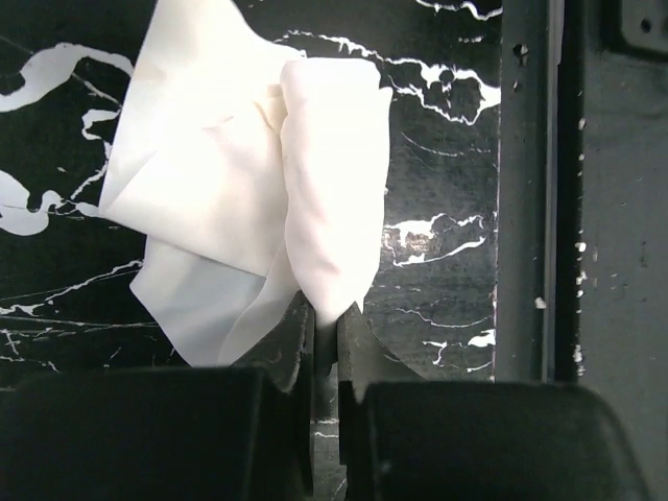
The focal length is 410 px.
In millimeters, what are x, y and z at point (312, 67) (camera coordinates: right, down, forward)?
(-7, -56, 122)

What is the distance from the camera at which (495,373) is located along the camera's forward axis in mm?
176

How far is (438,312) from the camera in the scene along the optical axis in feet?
0.55

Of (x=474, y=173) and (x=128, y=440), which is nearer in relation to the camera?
(x=128, y=440)

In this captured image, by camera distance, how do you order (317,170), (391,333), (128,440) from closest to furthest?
(128,440)
(317,170)
(391,333)

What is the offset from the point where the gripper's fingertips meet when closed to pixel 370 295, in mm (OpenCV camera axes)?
(15, -3, 11)

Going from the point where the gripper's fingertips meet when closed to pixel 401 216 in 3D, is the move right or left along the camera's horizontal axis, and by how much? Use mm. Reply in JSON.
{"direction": "right", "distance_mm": 28}

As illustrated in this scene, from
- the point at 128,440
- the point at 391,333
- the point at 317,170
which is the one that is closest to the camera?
the point at 128,440

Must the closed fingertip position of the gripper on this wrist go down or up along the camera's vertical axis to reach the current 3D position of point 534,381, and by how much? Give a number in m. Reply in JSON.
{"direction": "down", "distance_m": 0.042}

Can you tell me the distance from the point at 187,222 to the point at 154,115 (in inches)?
1.48

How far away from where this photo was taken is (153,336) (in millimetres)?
140

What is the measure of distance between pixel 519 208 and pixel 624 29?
92mm

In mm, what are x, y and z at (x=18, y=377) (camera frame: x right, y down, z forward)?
(-102, 40, 129)

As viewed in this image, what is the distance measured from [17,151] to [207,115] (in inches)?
2.41

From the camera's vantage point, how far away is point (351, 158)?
123 millimetres

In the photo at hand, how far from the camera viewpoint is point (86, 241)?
135mm

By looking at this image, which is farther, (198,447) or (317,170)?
(317,170)

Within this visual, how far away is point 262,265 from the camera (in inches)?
5.55

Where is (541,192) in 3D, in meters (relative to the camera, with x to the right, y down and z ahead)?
(0.101, -0.030, 0.199)

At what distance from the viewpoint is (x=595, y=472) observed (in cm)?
3.0

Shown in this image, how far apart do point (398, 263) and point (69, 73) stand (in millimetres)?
134

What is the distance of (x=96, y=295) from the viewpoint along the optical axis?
0.14 meters

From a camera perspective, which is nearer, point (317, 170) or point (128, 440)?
point (128, 440)

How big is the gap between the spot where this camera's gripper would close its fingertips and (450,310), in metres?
0.05

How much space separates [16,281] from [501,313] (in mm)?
191

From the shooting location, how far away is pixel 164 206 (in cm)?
13.4

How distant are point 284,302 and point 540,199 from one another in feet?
0.46
